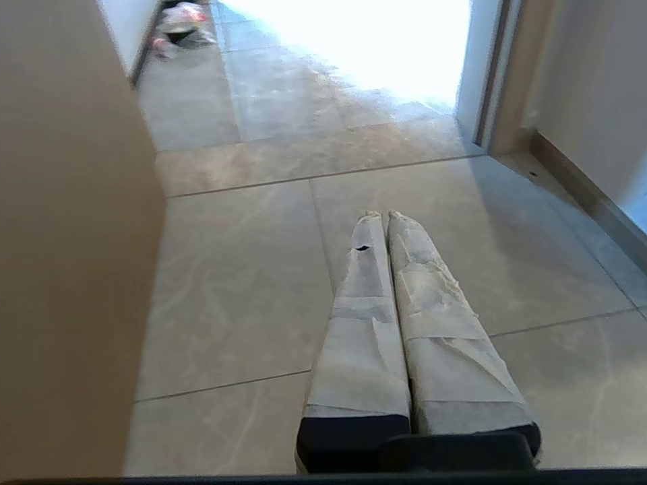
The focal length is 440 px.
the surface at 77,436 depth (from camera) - 61.1 centimetres.
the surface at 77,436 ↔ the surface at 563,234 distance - 107.7 centimetres.
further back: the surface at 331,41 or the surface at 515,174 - The surface at 331,41.
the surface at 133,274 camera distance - 91.5 centimetres.
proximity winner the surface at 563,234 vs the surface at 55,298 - The surface at 55,298.
